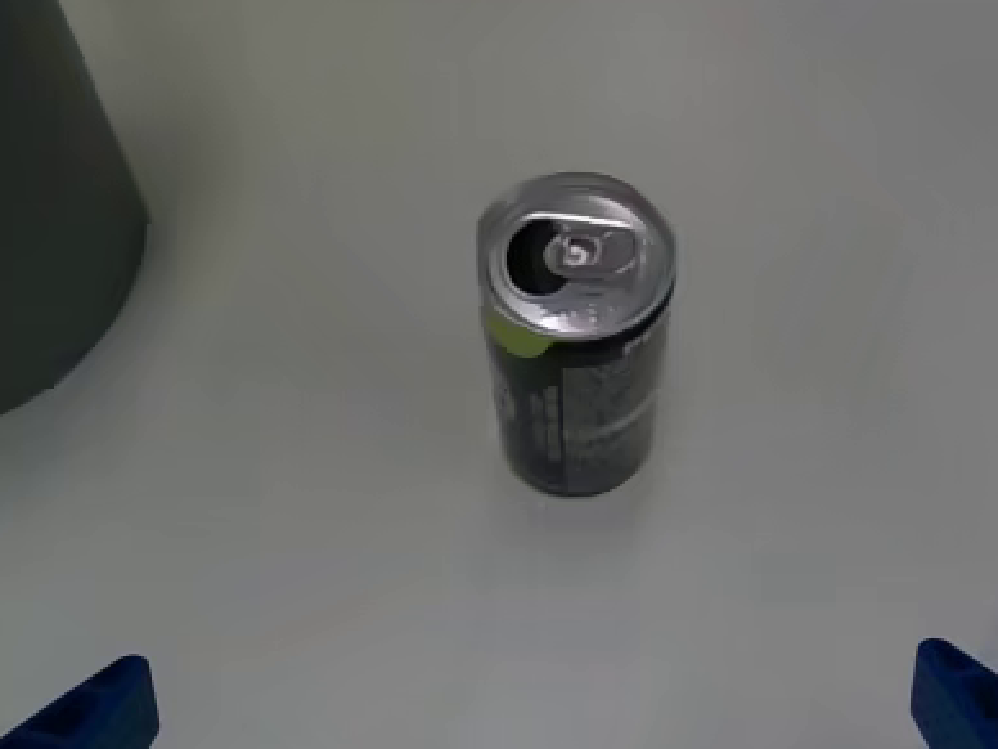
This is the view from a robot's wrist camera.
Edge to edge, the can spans 5 centimetres.
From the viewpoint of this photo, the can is 25 centimetres away.
